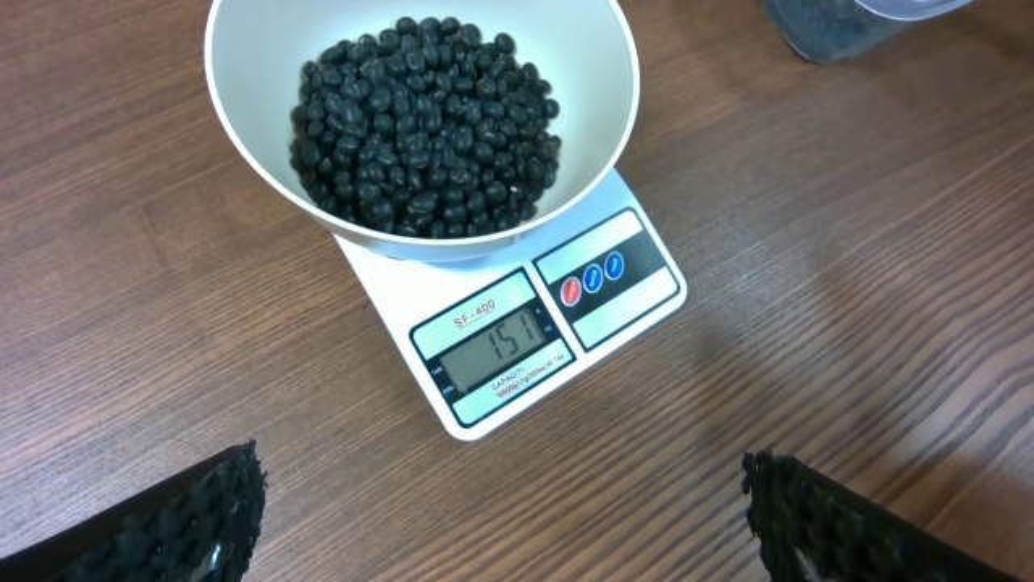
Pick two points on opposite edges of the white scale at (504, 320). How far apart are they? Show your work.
True span: about 14.9 cm
Edges: (397, 344), (637, 204)
Span in the image = sqrt((637 - 397)^2 + (344 - 204)^2) = 278 px
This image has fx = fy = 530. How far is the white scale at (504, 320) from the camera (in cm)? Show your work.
Depth = focal length * true span / span in the image = 530 * 14.9 / 278 = 28.4 cm
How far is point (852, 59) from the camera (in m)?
0.384
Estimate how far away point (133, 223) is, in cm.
26.7
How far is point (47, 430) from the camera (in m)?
0.236
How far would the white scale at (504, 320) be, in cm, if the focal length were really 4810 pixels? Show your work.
Depth = focal length * true span / span in the image = 4810 * 14.9 / 278 = 257.8 cm
